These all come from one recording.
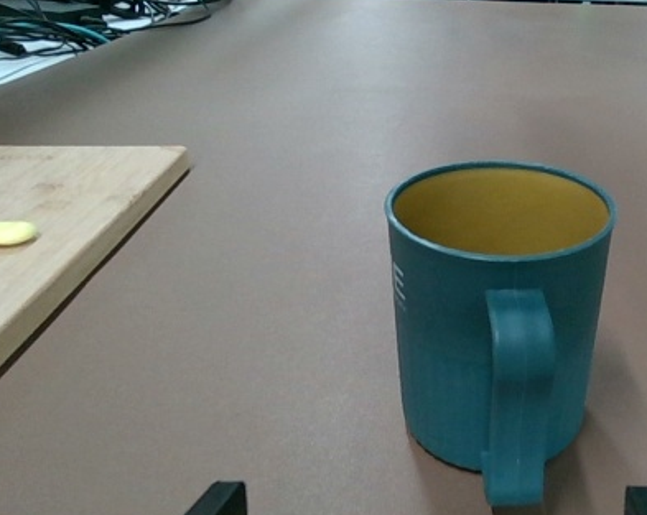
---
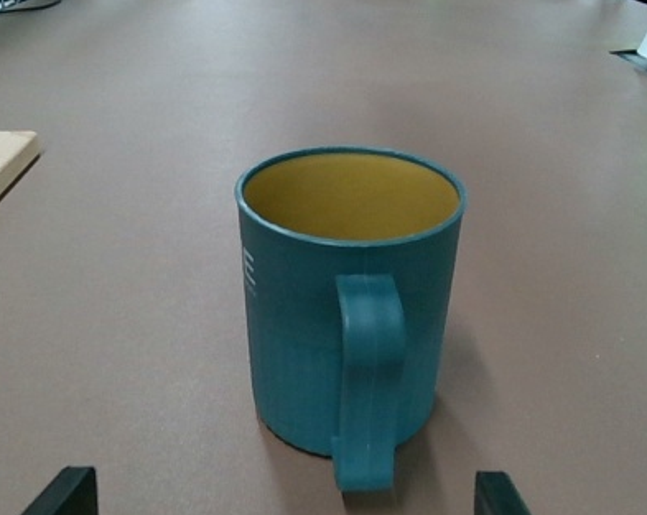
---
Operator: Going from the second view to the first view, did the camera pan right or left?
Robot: left
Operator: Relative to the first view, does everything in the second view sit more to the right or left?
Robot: left
